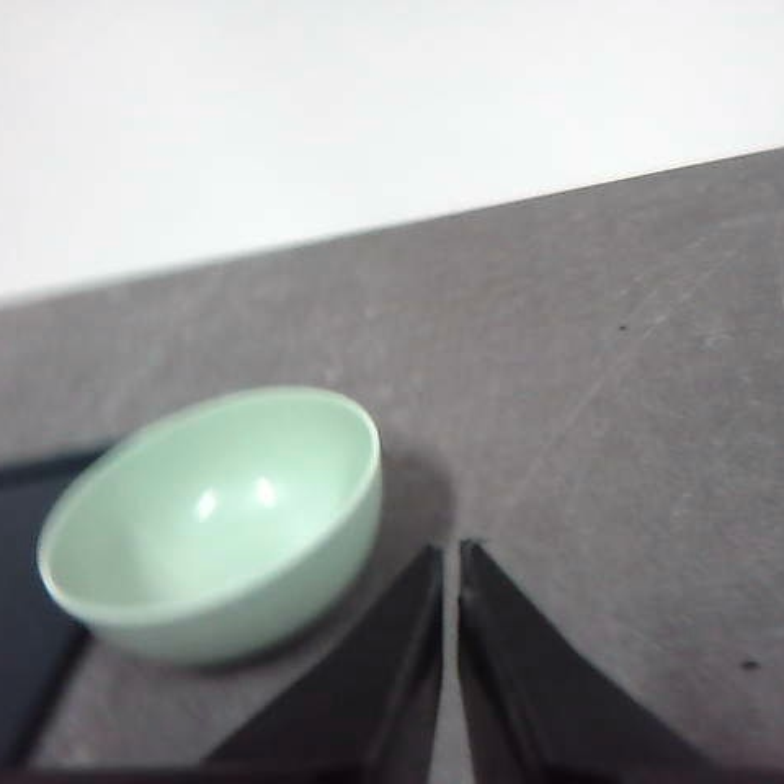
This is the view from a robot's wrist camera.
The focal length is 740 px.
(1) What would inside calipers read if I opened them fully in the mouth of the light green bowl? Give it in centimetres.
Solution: 13.3
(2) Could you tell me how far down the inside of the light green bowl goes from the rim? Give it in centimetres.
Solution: 5.5
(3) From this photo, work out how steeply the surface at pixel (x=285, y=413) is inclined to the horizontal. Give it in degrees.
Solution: 69
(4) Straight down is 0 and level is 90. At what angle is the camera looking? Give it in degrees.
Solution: 61
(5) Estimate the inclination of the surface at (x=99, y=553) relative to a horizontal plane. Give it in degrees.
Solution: 71
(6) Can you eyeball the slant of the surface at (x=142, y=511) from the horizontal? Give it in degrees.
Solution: 73
